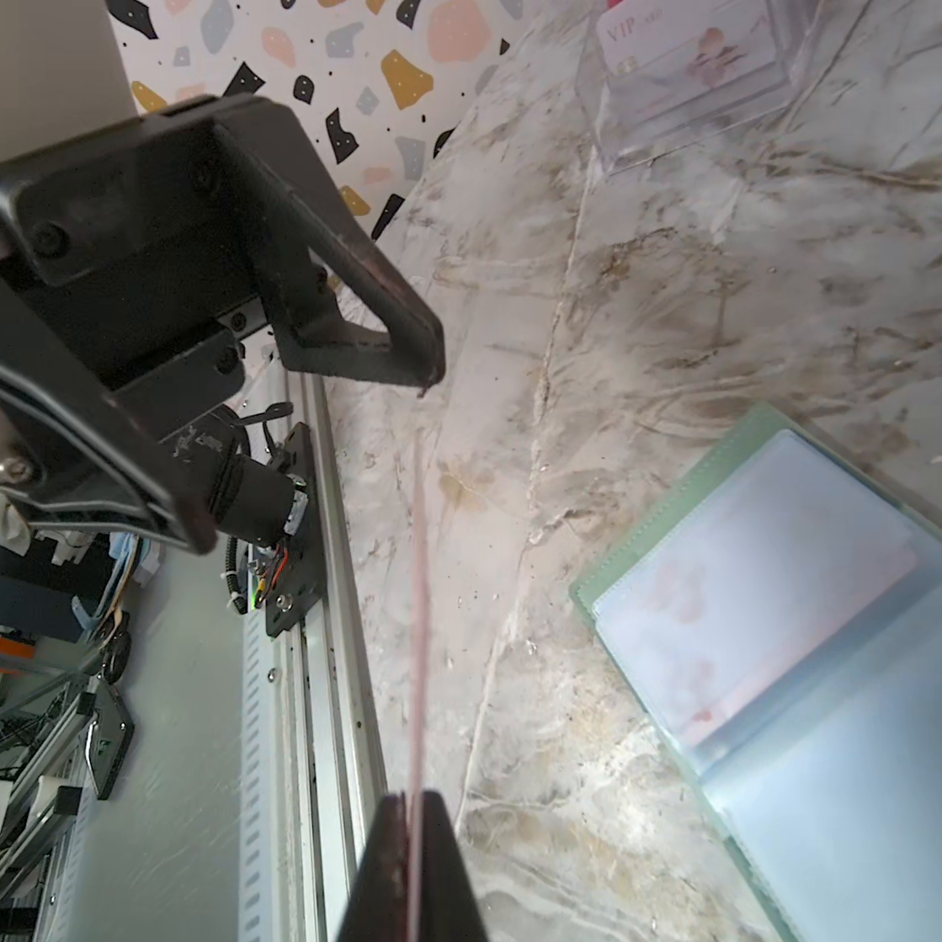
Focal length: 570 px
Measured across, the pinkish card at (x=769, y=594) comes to 5.9 cm.
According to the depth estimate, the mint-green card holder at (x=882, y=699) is 15.4 cm from the camera.
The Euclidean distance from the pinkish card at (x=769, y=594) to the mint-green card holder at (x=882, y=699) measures 3.9 cm.
